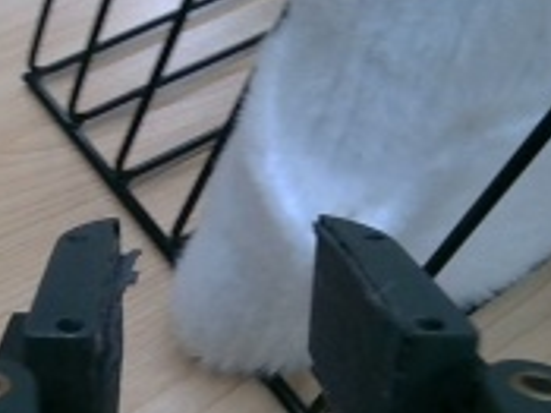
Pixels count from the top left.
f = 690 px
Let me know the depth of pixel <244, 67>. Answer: The camera sees pixel <244, 67> at a depth of 260 mm.
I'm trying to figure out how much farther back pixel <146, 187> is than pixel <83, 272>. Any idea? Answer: Compared with pixel <83, 272>, pixel <146, 187> is farther from the lens by 135 mm.
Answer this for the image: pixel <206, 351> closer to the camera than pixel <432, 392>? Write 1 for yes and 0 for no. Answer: 0
